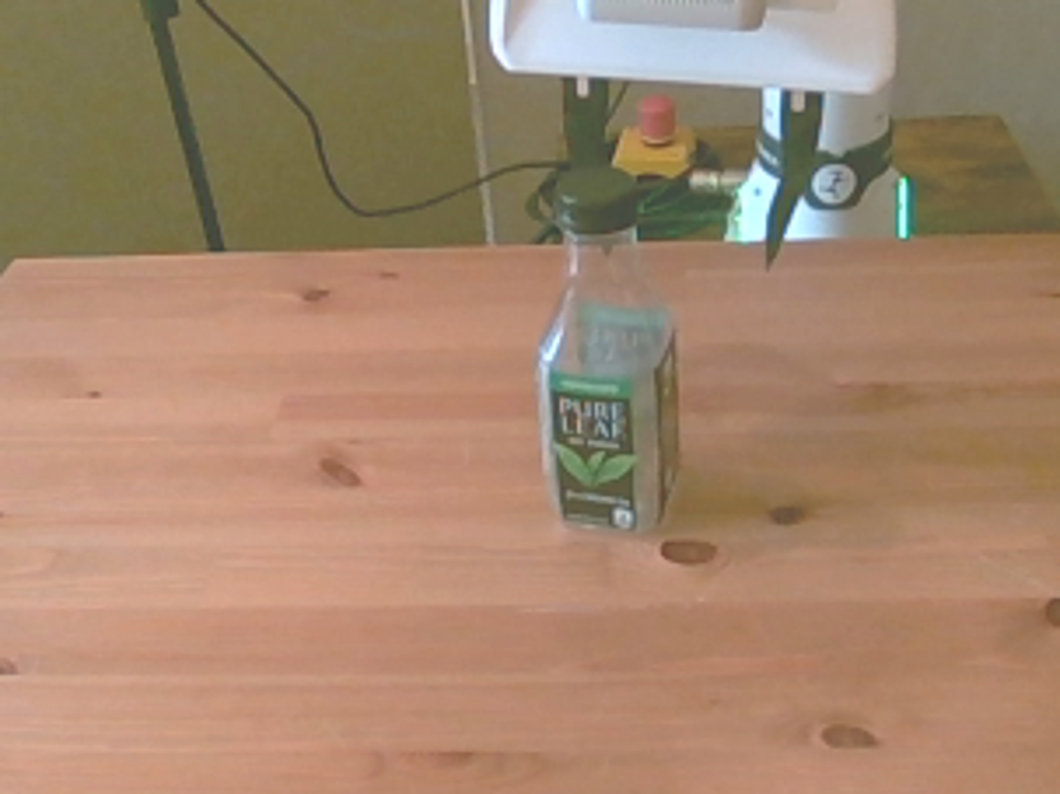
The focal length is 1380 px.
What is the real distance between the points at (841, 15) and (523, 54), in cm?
15.9
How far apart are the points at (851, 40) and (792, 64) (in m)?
0.030
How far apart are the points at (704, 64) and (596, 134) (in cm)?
7.1
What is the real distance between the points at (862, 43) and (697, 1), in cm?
8.0
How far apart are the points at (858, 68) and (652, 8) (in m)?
0.103
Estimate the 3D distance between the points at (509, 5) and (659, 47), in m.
0.078
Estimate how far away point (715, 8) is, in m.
0.656
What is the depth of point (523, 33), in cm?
68.4
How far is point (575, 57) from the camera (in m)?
0.683
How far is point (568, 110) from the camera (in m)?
0.705
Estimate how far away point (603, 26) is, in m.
0.673
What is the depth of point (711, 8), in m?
0.656
